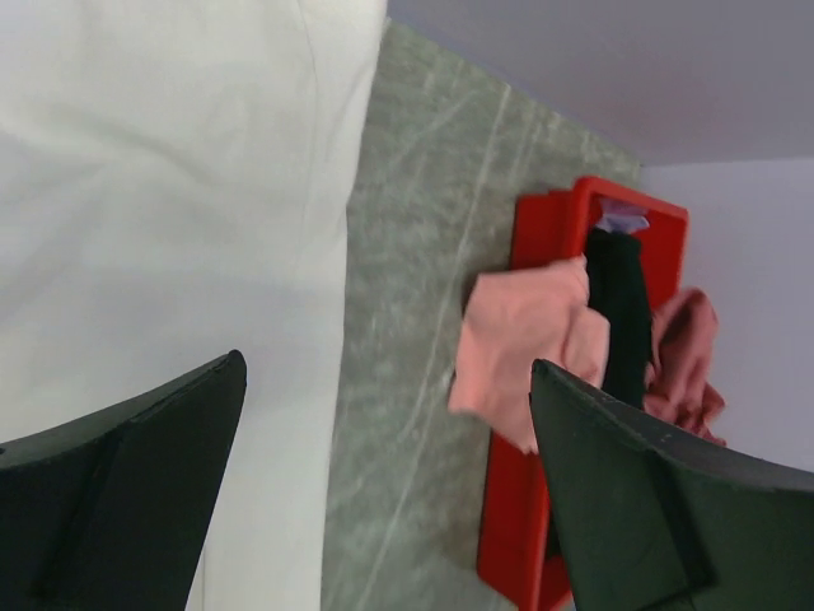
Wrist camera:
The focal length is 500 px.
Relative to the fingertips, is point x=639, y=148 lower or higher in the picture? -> Higher
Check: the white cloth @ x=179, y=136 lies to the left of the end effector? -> Yep
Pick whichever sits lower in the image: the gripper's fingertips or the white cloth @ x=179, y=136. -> The gripper's fingertips
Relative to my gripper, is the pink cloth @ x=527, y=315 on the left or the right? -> Right
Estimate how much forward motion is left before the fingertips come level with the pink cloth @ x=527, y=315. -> 18.5 cm
